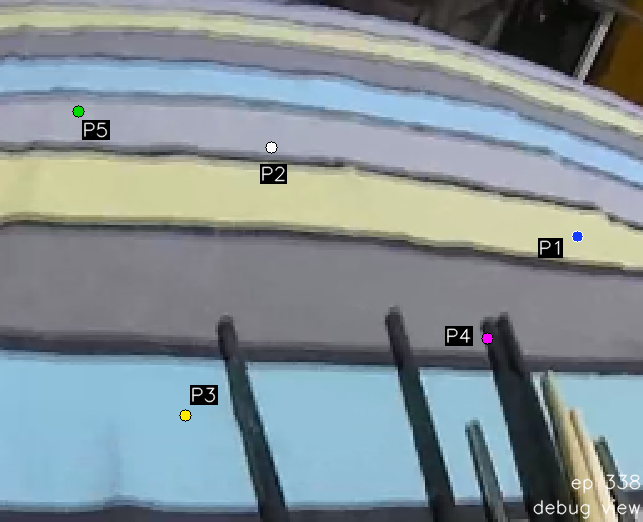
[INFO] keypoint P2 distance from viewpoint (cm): 25.5
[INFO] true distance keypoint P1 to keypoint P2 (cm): 14.2
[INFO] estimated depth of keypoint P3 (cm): 14.4
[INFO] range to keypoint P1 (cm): 26.6
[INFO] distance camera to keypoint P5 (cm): 24.9
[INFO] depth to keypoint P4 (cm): 19.4
